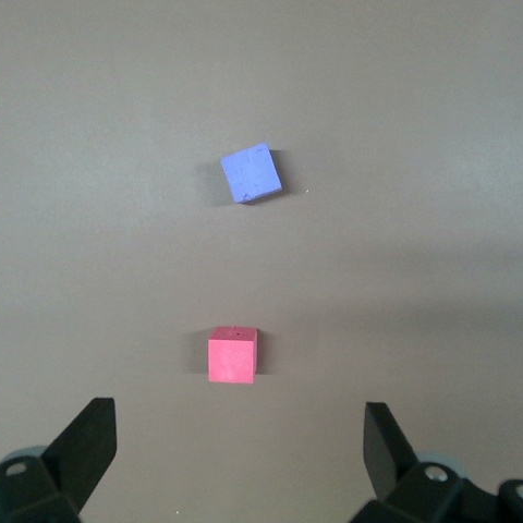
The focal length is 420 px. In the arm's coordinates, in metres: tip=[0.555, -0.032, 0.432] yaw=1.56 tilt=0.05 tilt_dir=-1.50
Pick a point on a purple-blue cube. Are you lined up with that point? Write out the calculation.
Purple-blue cube: at (250, 169)
Spot straight below the gripper: (275, 281)
Offset right in the image: about -0.026 m
Offset up in the image: about 0.148 m
Image right, in the arm's axes = (cos(yaw), sin(yaw)) = (cos(1.56), sin(1.56)) = (0.011, 1.000)
Image up, in the arm's axes = (-sin(yaw), cos(yaw)) = (-1.000, 0.011)
Move = offset right * image right + offset up * image up = -0.026 * (0.011, 1.000) + 0.148 * (-1.000, 0.011) = (-0.148, -0.024) m
Target = tip + move = (0.555, -0.032) + (-0.148, -0.024) = (0.407, -0.056) m
Distance to move = sqrt((-0.148)^2 + (-0.024)^2) = 0.150 m
Lined up (within 0.02 m)? 0.150 >= 0.02, so no
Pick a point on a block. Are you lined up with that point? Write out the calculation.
Block: at (231, 343)
Spot straight below the gripper: (275, 281)
Offset right in the image: about -0.057 m
Offset up in the image: about -0.074 m
Image right, in the arm's axes = (cos(yaw), sin(yaw)) = (cos(1.56), sin(1.56)) = (0.011, 1.000)
Image up, in the arm's axes = (-sin(yaw), cos(yaw)) = (-1.000, 0.011)
Move = offset right * image right + offset up * image up = -0.057 * (0.011, 1.000) + (-0.074) * (-1.000, 0.011) = (0.073, -0.058) m
Target = tip + move = (0.555, -0.032) + (0.073, -0.058) = (0.628, -0.090) m
Distance to move = sqrt(0.073^2 + (-0.058)^2) = 0.093 m
Lined up (within 0.02 m)? 0.093 >= 0.02, so no
